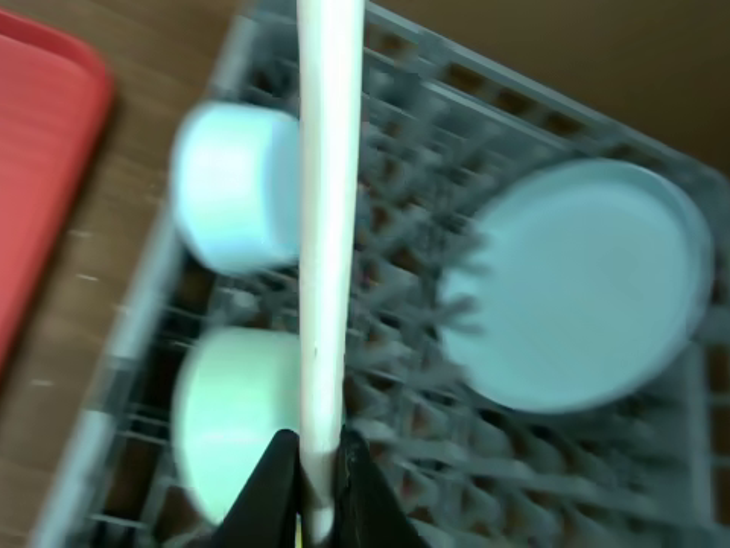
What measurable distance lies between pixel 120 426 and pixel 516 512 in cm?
31.5

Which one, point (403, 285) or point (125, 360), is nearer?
point (125, 360)

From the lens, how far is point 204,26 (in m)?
0.448

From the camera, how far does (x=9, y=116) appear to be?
1.156 feet

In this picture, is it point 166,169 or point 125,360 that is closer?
point 125,360

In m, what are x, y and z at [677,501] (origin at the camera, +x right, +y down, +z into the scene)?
(0.258, 0.189, 0.433)

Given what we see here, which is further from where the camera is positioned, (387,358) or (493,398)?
(387,358)

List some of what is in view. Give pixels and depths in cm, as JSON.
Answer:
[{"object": "white plastic spoon", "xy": [329, 229], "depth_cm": 7.3}, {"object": "grey plastic grid rack", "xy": [564, 122], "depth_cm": 48.3}]

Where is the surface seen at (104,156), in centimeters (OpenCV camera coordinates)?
(-20.9, -9.5, 37.5)

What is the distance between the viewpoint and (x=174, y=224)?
0.926 ft

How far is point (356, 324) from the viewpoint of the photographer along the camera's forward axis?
404 millimetres

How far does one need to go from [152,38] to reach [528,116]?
352 mm

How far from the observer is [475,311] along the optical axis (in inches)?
16.12

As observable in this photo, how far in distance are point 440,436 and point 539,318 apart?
0.121m

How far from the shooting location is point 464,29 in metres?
0.493

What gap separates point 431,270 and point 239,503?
1.275 ft

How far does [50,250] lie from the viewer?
1.112ft

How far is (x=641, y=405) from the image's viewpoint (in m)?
0.476
